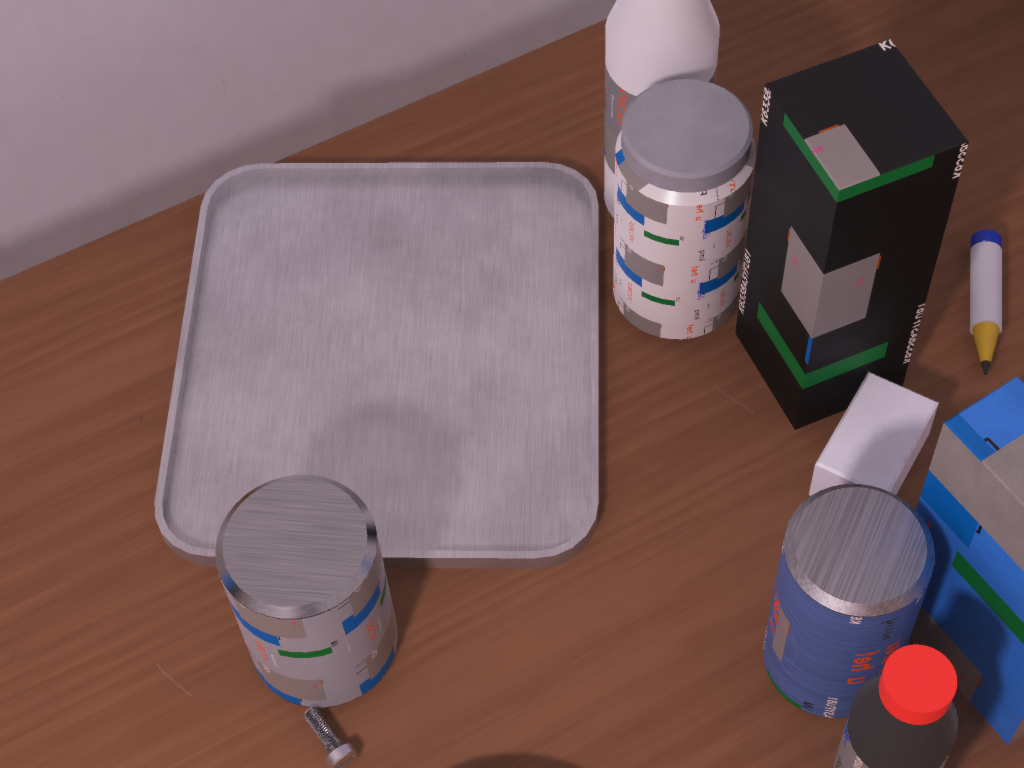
dist the box near (844, 227) to the can near (844, 594): 169 mm
the jar near (681, 207) distance from viewpoint: 880 mm
depth reading for the can near (844, 594): 761 mm
the box near (844, 227) camera distance: 805 mm
